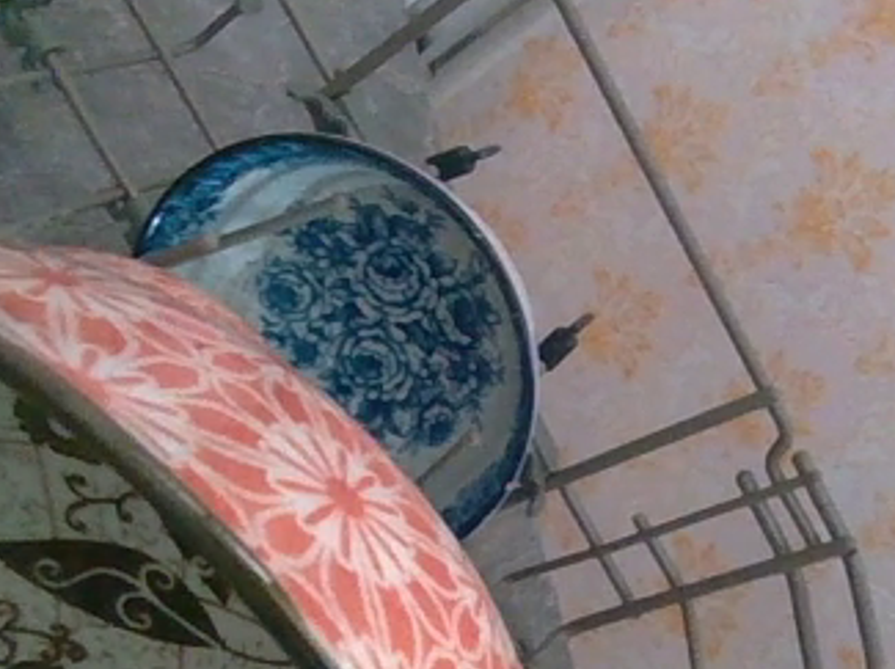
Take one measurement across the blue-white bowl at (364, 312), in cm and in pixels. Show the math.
Actual size ≈ 10.5 cm
Opposite edges: (216, 154), (535, 434)
Size in the image = √((535 - 216)² + (434 - 154)²) = 424 px
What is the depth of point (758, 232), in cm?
50.0
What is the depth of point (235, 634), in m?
0.123
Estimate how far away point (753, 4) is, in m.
0.508
